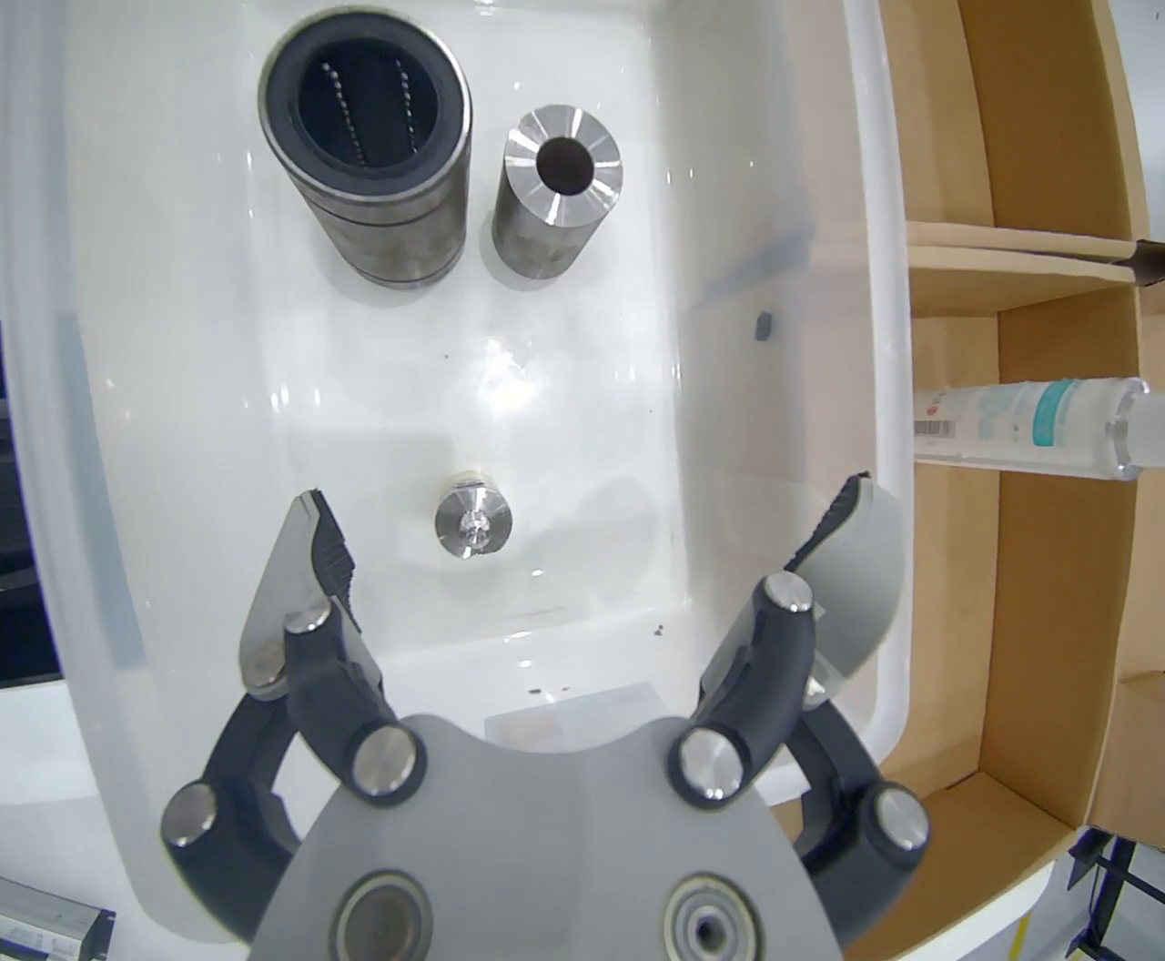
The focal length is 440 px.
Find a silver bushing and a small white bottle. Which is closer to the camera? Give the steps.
Silver bushing: at (557, 186), depth ≈ 14.6 cm
Small white bottle: at (1028, 428), depth ≈ 16.7 cm
Depths: 14.6 < 16.7
Closer to the camera: silver bushing
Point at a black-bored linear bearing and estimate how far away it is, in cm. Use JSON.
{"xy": [369, 136], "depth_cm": 13.6}
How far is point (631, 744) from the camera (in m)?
0.060
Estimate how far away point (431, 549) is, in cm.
18.6
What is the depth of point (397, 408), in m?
0.177
